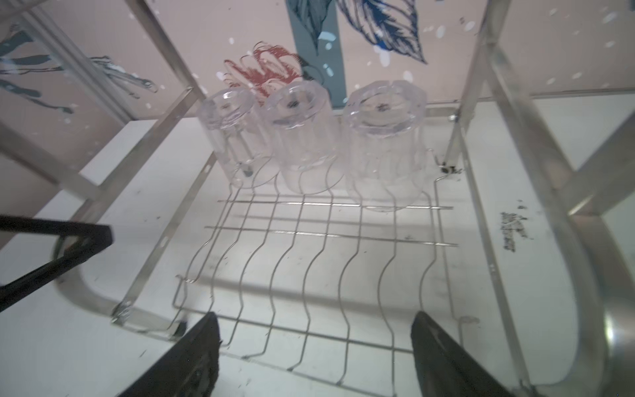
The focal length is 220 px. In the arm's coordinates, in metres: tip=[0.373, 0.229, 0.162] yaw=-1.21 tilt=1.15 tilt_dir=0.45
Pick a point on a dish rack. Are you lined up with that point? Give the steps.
Dish rack: pixel (316, 273)
Going straight down, the gripper lands at: (346, 358)
Gap right in the image ≈ -0.028 m
Gap up in the image ≈ 0.077 m
Image right, in the arm's axes = (cos(yaw), sin(yaw)) = (cos(-1.21), sin(-1.21)) = (0.353, -0.936)
Image up, in the arm's axes = (-sin(yaw), cos(yaw)) = (0.936, 0.353)
Move = gap right × image right + gap up × image up = -0.028 × (0.353, -0.936) + 0.077 × (0.936, 0.353) = (0.062, 0.053) m
Target = tip + move = (0.373, 0.229) + (0.062, 0.053) = (0.435, 0.282) m
Length of the move = √(0.062² + 0.053²) = 0.082 m
Lined up (within 0.02 m)? 0.082 ≥ 0.02, so no
